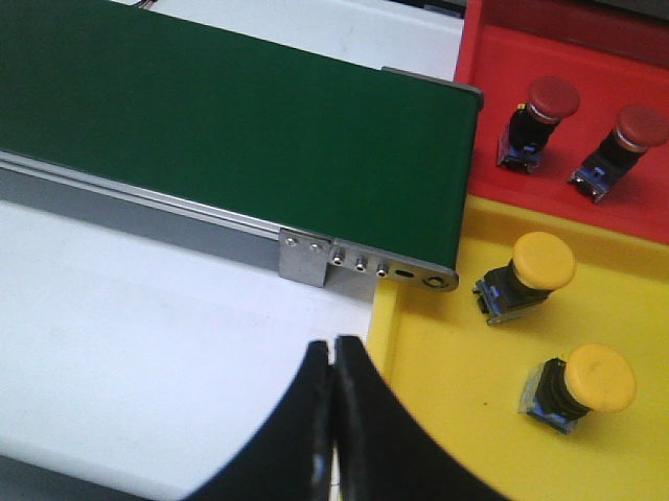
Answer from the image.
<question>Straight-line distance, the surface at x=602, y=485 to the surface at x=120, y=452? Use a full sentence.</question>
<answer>The Euclidean distance from the surface at x=602, y=485 to the surface at x=120, y=452 measures 29.1 centimeters.</answer>
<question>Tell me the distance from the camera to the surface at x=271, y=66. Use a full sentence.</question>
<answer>Seen from the camera, the surface at x=271, y=66 lies at a depth of 37.1 centimeters.</answer>
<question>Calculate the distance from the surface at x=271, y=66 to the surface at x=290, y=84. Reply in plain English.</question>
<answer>Straight-line distance, the surface at x=271, y=66 to the surface at x=290, y=84: 2.1 centimeters.</answer>
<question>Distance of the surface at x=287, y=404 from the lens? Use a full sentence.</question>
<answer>The z-distance from the camera to the surface at x=287, y=404 is 8.7 centimeters.</answer>
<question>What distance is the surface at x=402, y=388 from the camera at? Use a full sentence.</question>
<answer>Judging by eye, the surface at x=402, y=388 is 33.6 centimeters from the camera.</answer>
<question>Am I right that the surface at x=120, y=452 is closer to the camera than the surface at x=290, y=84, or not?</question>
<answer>yes</answer>
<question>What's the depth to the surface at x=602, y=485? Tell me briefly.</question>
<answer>The surface at x=602, y=485 sits 31.8 centimeters from the camera.</answer>
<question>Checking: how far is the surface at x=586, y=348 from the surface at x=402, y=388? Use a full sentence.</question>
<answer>Going straight from the surface at x=586, y=348 to the surface at x=402, y=388 covers 11.3 centimeters.</answer>
